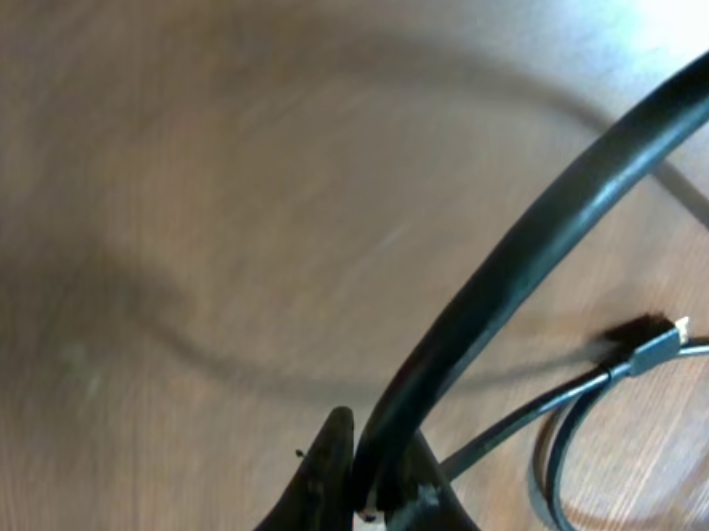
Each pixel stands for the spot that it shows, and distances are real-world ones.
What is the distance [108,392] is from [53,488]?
5.2 cm

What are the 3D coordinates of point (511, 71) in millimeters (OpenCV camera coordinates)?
(44, -55, 144)

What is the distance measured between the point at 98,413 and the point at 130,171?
9.1cm

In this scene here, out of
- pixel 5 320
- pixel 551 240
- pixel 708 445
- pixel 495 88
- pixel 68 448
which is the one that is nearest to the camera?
pixel 551 240

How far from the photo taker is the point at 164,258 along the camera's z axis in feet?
0.531

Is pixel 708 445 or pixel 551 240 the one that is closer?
pixel 551 240

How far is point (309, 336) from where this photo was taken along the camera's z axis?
7.01 inches

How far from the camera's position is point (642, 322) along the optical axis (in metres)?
0.187

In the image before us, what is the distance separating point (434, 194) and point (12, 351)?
0.479 ft

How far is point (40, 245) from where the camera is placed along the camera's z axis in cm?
15.7

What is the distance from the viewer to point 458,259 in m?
0.169

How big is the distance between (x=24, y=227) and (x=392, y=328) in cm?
11.7

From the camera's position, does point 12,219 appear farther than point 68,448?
No

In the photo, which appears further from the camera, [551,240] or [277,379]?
[277,379]

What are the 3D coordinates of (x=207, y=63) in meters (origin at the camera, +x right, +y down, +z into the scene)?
(-0.039, -0.054, 0.138)

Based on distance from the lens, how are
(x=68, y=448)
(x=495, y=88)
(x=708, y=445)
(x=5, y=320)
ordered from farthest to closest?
1. (x=708, y=445)
2. (x=68, y=448)
3. (x=5, y=320)
4. (x=495, y=88)

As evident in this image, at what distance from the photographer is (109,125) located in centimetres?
14.3

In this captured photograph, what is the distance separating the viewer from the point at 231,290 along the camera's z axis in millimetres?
168

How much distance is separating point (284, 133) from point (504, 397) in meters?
0.127

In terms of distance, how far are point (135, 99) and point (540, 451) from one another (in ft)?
0.640

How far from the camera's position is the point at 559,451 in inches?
8.25

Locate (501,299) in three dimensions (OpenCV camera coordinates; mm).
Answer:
(18, 4, 63)

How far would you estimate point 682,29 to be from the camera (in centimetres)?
14.3
